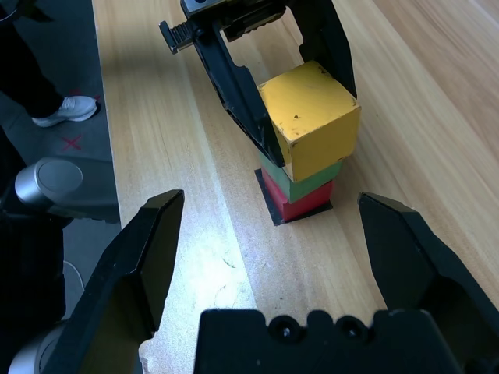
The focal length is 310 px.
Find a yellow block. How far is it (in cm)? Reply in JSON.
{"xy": [310, 118], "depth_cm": 14.8}
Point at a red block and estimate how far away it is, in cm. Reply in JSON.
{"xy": [301, 204], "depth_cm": 22.9}
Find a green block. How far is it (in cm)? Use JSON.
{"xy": [310, 185], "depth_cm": 20.4}
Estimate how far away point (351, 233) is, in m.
0.242
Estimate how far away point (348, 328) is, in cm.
6.3
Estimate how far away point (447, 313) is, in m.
0.080
